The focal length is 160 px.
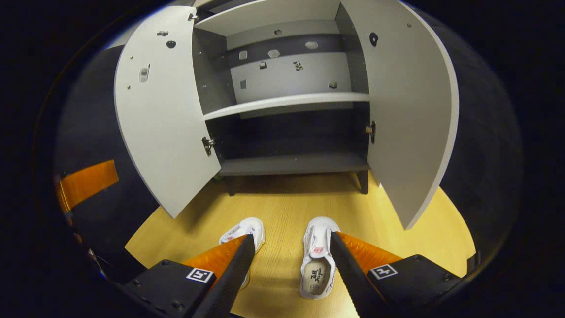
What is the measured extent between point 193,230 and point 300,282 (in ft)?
1.27

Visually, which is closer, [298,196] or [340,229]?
[340,229]

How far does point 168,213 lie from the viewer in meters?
0.27

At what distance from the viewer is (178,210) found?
0.31 metres

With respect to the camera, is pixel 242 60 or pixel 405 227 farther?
pixel 242 60

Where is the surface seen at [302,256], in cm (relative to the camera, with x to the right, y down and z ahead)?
(4.5, 25.3, 29.4)

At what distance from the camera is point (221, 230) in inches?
16.00

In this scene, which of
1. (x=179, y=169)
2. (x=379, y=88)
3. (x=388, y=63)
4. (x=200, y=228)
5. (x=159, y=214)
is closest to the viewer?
(x=388, y=63)

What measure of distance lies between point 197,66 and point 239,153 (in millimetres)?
411

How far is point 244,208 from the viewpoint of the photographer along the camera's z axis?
0.49 meters

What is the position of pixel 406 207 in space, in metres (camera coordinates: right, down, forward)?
(0.200, 0.086, 0.184)

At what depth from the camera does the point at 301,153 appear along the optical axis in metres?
0.52

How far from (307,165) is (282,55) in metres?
0.52

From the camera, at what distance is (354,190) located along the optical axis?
1.549ft

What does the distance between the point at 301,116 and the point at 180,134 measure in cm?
50.2

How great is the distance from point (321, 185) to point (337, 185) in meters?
0.06

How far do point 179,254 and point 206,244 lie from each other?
0.372 ft

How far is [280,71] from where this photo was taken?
55.5 centimetres

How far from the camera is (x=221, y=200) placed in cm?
54.5

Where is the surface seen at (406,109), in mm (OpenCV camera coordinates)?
(185, -88, 171)

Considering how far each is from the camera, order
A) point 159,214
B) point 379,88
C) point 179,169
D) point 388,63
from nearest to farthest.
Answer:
point 388,63 → point 379,88 → point 179,169 → point 159,214

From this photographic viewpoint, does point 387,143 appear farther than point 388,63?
Yes

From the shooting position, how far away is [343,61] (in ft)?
1.57
